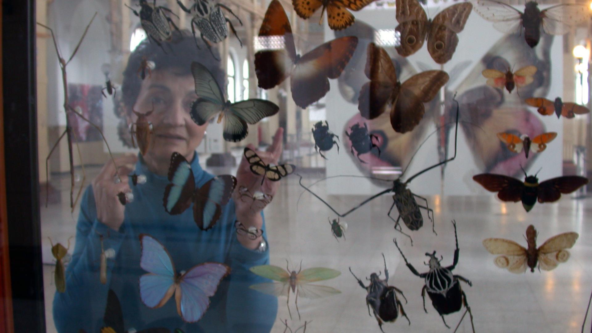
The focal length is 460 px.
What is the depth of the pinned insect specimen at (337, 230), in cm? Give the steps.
Edge pixels: (338, 218), (338, 240)
Actual size ≈ 4.7 cm
Size in the image = 240 − 218 = 22 px
Distance = focal length × actual size ÷ size in the image = 460 × 4.7 ÷ 22 = 98.3 cm
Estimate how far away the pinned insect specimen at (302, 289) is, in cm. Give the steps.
Edge pixels: (251, 285), (338, 293)
Actual size ≈ 19.3 cm
Size in the image = √((338 − 251)² + (293 − 285)²) = 87 px
Distance = focal length × actual size ÷ size in the image = 460 × 19.3 ÷ 87 = 102.0 cm
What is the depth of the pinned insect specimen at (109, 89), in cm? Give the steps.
Edge pixels: (105, 81), (113, 94)
Actual size ≈ 3.8 cm
Size in the image = √((113 − 105)² + (94 − 81)²) = 15 px
Distance = focal length × actual size ÷ size in the image = 460 × 3.8 ÷ 15 = 116.5 cm
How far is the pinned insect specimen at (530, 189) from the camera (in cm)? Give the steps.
Edge pixels: (472, 179), (588, 182)
Actual size ≈ 22.8 cm
Size in the image = √((588 − 472)² + (182 − 179)²) = 116 px
Distance = focal length × actual size ÷ size in the image = 460 × 22.8 ÷ 116 = 90.4 cm
